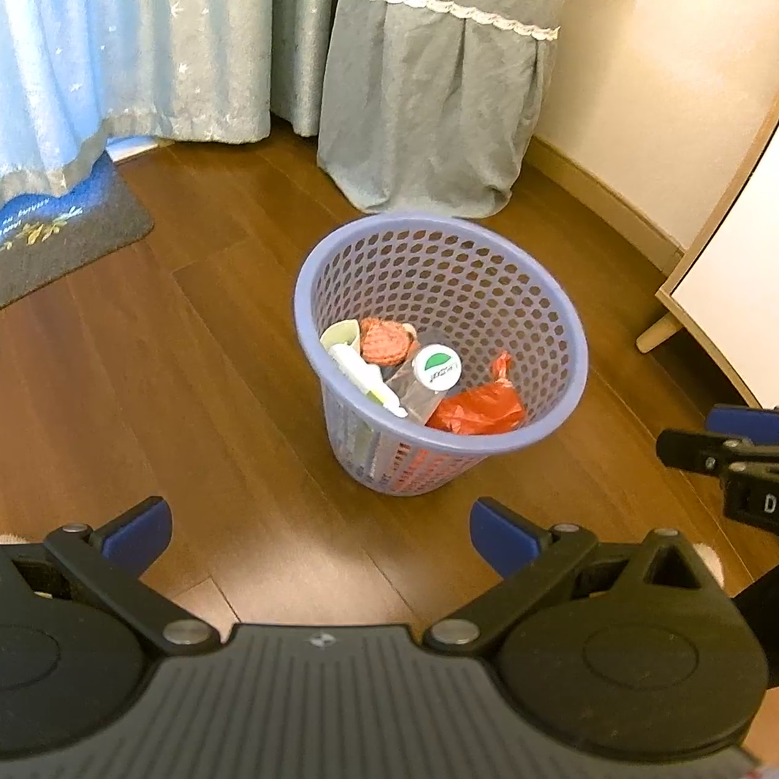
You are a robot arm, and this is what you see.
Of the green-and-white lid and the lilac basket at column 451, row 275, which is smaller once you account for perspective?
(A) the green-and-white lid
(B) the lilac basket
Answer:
A
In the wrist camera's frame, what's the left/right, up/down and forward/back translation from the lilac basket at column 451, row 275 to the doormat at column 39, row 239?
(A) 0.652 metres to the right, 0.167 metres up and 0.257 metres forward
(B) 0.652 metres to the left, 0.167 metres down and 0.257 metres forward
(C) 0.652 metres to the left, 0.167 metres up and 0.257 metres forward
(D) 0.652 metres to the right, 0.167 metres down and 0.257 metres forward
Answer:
C
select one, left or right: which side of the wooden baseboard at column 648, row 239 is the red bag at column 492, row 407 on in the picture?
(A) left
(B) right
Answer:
A
